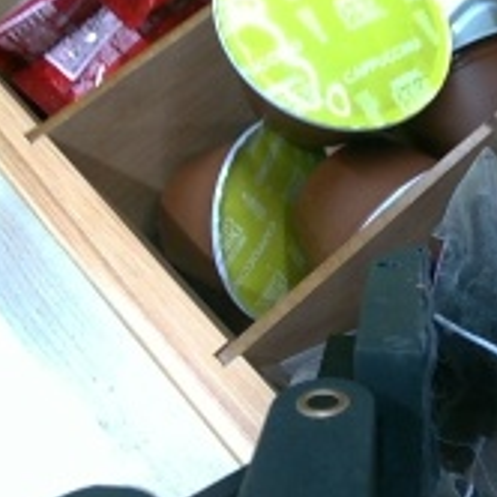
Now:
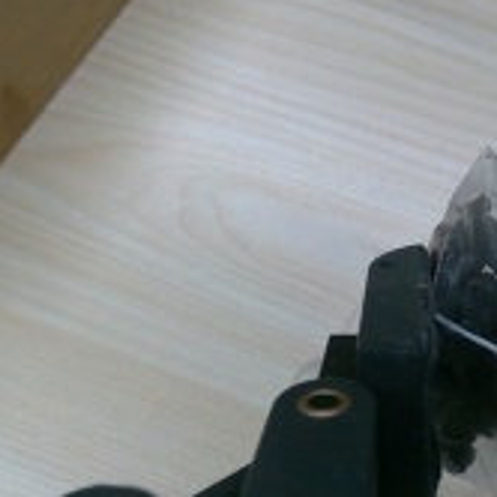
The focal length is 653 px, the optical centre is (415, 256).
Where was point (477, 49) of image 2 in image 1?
out of view
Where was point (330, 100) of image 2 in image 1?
out of view
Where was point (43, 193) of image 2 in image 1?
out of view
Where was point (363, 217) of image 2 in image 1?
out of view
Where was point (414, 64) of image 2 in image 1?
out of view
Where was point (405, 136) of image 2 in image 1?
out of view
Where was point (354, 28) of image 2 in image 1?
out of view
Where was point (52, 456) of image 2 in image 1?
out of view
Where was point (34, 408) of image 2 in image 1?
out of view
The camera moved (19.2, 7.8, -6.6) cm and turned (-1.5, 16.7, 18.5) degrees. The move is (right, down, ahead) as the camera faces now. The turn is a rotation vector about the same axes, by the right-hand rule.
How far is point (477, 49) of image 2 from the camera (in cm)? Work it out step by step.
Same point in image 1: out of view, so can't triangulate
Depth by eye: about 29.2 cm
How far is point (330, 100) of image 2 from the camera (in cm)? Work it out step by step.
Same point in image 1: out of view, so can't triangulate
Depth by eye: about 27.6 cm
